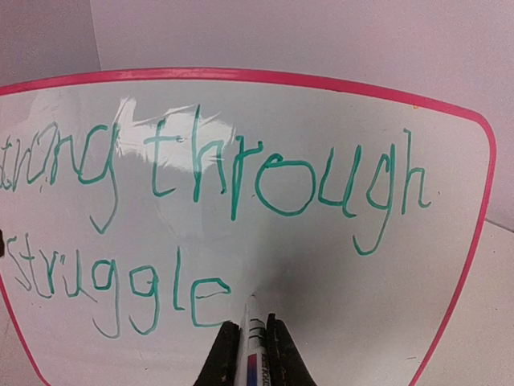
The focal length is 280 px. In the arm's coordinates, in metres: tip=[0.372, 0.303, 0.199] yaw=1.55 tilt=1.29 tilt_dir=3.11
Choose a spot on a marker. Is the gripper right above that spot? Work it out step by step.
Marker: at (252, 371)
Spot straight below the gripper: (257, 332)
Gap right in the image ~ -0.004 m
Gap up in the image ~ -0.020 m
Image right, in the arm's axes = (cos(yaw), sin(yaw)) = (cos(1.55), sin(1.55)) = (0.021, 1.000)
Image up, in the arm's axes = (-sin(yaw), cos(yaw)) = (-1.000, 0.021)
Move = gap right * image right + gap up * image up = -0.004 * (0.021, 1.000) + (-0.020) * (-1.000, 0.021) = (0.020, -0.004) m
Goal = tip + move = (0.372, 0.303) + (0.020, -0.004) = (0.392, 0.299) m
Length of the move = sqrt(0.020**2 + (-0.004)**2) = 0.02040 m
Lined up (within 0.02 m)? 0.02040 >= 0.02, so no
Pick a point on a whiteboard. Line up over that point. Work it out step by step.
Whiteboard: at (166, 195)
Spot straight below the gripper: (257, 332)
Gap right in the image ~ -0.045 m
Gap up in the image ~ 0.065 m
Image right, in the arm's axes = (cos(yaw), sin(yaw)) = (cos(1.55), sin(1.55)) = (0.021, 1.000)
Image up, in the arm's axes = (-sin(yaw), cos(yaw)) = (-1.000, 0.021)
Move = gap right * image right + gap up * image up = -0.045 * (0.021, 1.000) + 0.065 * (-1.000, 0.021) = (-0.066, -0.044) m
Goal = tip + move = (0.372, 0.303) + (-0.066, -0.044) = (0.306, 0.259) m
Length of the move = sqrt((-0.066)**2 + (-0.044)**2) = 0.079 m
Already lined up (within 0.02 m)? 0.079 >= 0.02, so no
